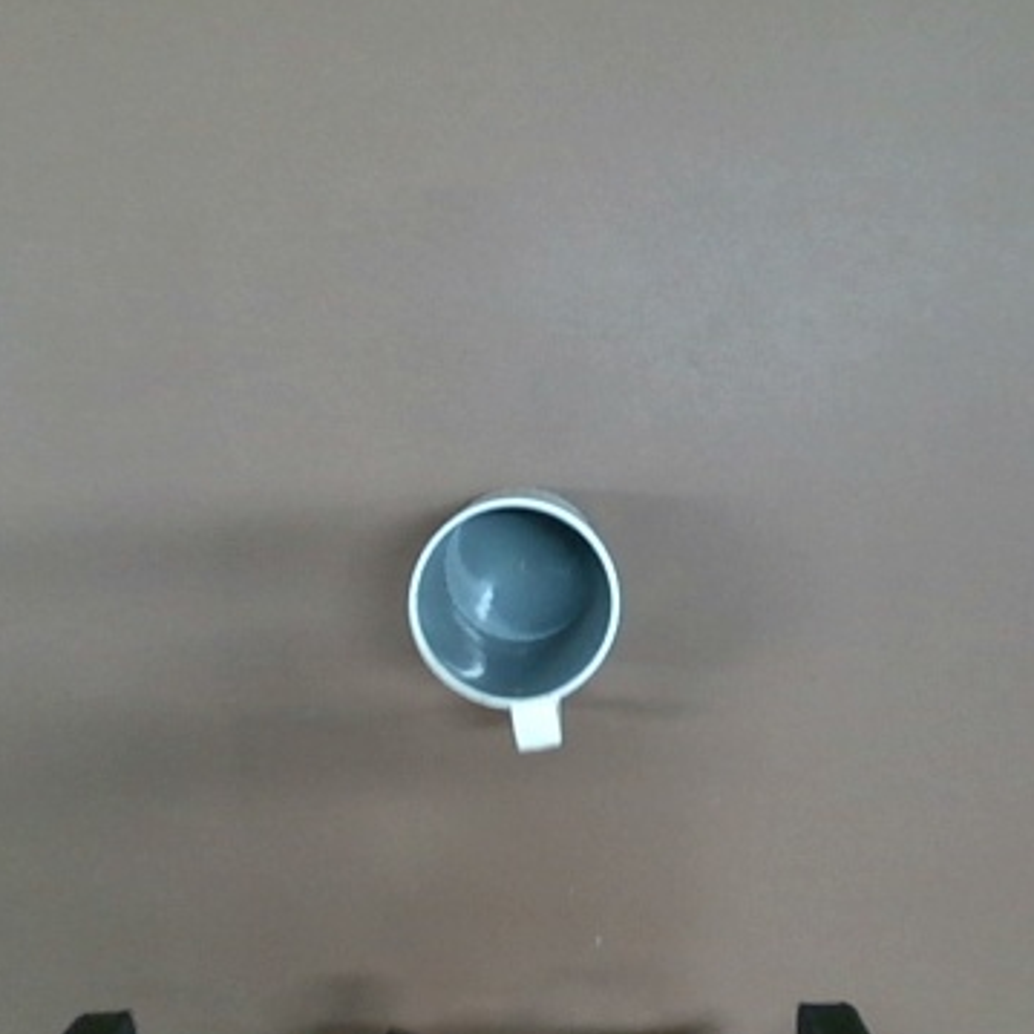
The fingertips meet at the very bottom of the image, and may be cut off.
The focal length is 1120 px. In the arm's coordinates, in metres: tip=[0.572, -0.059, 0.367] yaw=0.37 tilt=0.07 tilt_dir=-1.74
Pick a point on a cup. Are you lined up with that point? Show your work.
Cup: at (514, 589)
Going straight down, the gripper lands at: (542, 607)
Gap right in the image ≈ -0.014 m
Gap up in the image ≈ 0.009 m
Image right, in the arm's axes = (cos(yaw), sin(yaw)) = (cos(0.37), sin(0.37)) = (0.932, 0.362)
Image up, in the arm's axes = (-sin(yaw), cos(yaw)) = (-0.362, 0.932)
Move = gap right × image right + gap up × image up = -0.014 × (0.932, 0.362) + 0.009 × (-0.362, 0.932) = (-0.016, 0.003) m
New position = tip + move = (0.572, -0.059) + (-0.016, 0.003) = (0.556, -0.056) m
Distance to move = √((-0.016)² + 0.003²) = 0.016 m
Lined up (within 0.02 m)? 0.016 < 0.02, so yes
